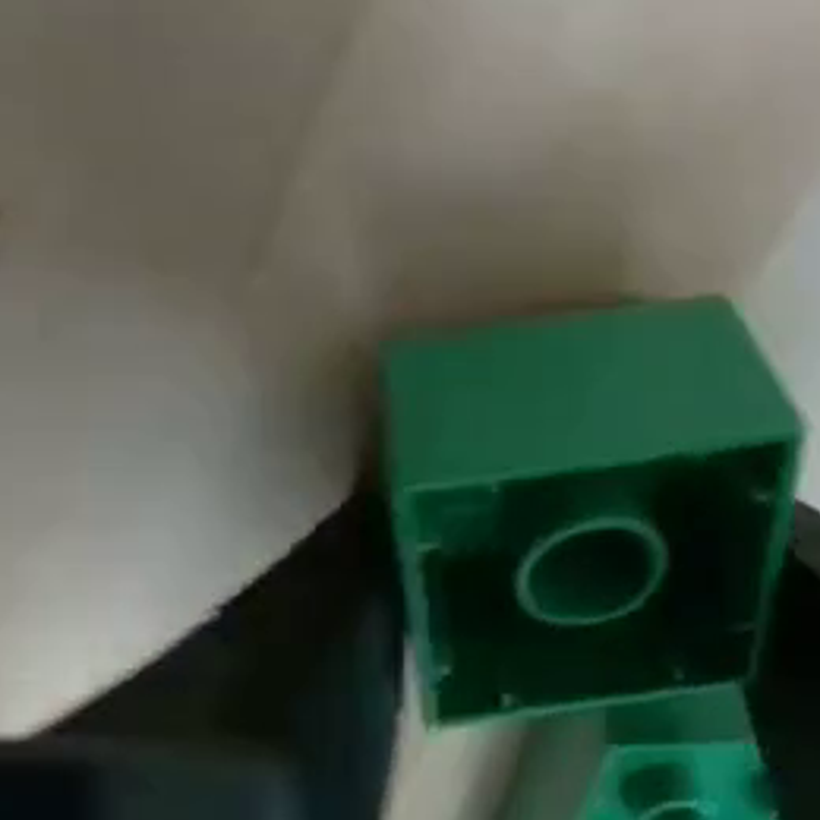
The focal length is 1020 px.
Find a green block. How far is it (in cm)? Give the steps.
Pixel: (591, 430)
Opposite edges: (394, 534), (791, 480)
Size in pixels = √((791 - 394)² + (534 - 480)²) = 401 px
Real size ≈ 3.0 cm
Distance = focal length · real size / size in pixels = 1020 · 3.0 / 401 = 7.6 cm
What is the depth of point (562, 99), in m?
0.085
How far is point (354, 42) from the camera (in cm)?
8.0
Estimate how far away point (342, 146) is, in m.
0.085
